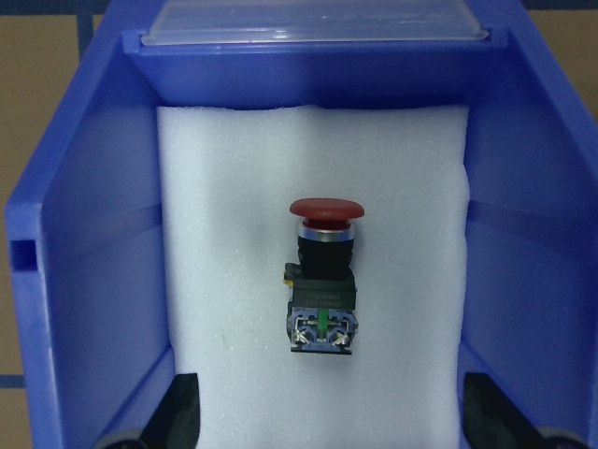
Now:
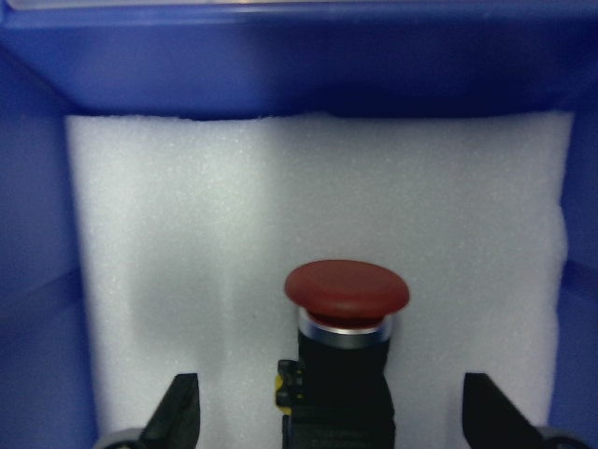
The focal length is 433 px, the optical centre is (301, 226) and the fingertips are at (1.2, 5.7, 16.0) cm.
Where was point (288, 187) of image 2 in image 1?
[292, 152]
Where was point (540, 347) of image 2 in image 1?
[455, 258]
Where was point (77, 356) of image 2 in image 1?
[157, 260]
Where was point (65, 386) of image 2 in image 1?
[150, 278]
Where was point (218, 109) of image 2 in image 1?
[250, 103]
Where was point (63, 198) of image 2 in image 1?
[153, 157]
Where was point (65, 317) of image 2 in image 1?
[152, 232]
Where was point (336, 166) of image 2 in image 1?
[323, 138]
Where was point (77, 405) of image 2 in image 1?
[156, 293]
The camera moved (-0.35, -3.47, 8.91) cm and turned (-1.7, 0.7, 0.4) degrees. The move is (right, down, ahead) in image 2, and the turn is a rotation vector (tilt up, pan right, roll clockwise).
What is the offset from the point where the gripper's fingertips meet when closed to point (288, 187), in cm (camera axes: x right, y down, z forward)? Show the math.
In image 1: (292, 152)
Lens distortion: small
Without the rotation = (292, 152) rotated by (1.7, -0.7, -0.4) degrees = (286, 139)
Shift in y = 139 - 187 = -48 px
Pixels from centre = 139 - 226 = -87 px
Depth = (focal length · move down - pixels from centre · move ahead) / shift = (433 · (-3.47) - (-87) · 8.91) / (-48) = (-1502.51 - (-775.17)) / (-48) = -727.34 / (-48) = 15.2 cm
Right of the camera = (x - centre x) · depth / focal length = (288 - 301) · 15.2 / 433 = -0.5 cm
Down from the camera = (y - centre y) · depth / focal length = (187 - 226) · 15.2 / 433 = -1.4 cm
From the fingertips = (right, down, depth) - fingertips = (-0.5, -1.4, 15.2) - (1.2, 5.7, 16.0) = (-1.7, -7.1, -0.8) cm
Between the fingers? no
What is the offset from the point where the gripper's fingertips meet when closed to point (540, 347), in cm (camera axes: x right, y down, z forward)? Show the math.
In image 1: (455, 258)
Lens distortion: small
Without the rotation = (455, 258) rotated by (1.7, -0.7, -0.4) degrees = (449, 244)
Shift in y = 244 - 347 = -103 px
Pixels from centre = 244 - 226 = 18 px
Depth = (focal length · move down - pixels from centre · move ahead) / shift = (433 · (-3.47) - 18 · 8.91) / (-103) = (-1502.51 - 160.38) / (-103) = -1662.89 / (-103) = 16.1 cm
Right of the camera = (x - centre x) · depth / focal length = (540 - 301) · 16.1 / 433 = 8.9 cm
Down from the camera = (y - centre y) · depth / focal length = (347 - 226) · 16.1 / 433 = 4.5 cm
From the fingertips = (right, down, depth) - fingertips = (8.9, 4.5, 16.1) - (1.2, 5.7, 16.0) = (7.7, -1.2, 0.1) cm
Between the fingers? no
